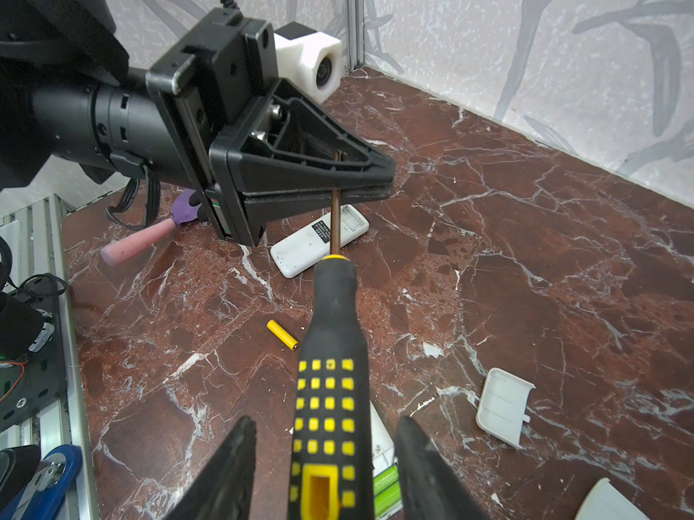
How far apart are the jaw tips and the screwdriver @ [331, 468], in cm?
1.5
